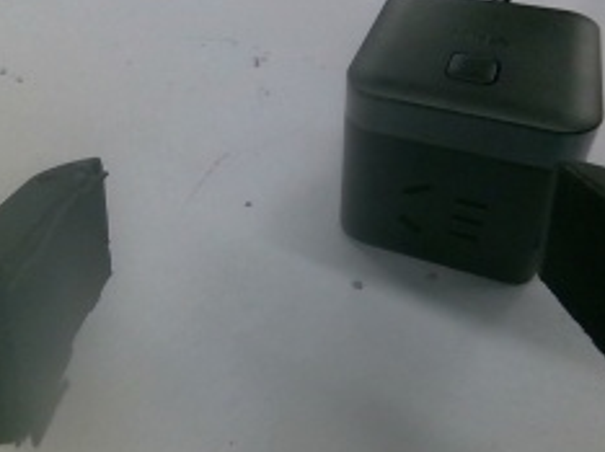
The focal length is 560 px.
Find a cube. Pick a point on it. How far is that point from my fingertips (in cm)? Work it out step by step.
Where the fingertips would meet: at (317, 184), depth ≈ 11.2 cm
Cube: at (471, 127), depth ≈ 13.0 cm
Ahead = object depth − fingertip depth = 13.0 − 11.2 = 1.8 cm
Right of the fingertips ≈ 3.7 cm
Down from the fingertips ≈ -1.2 cm
Straight-line distance = √(ahead² + right² + down²) = √(1.8² + 3.7² + (-1.2)²) = 4.3 cm
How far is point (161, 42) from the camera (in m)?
0.270
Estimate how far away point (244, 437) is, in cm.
13.1
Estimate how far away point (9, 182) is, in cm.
20.1
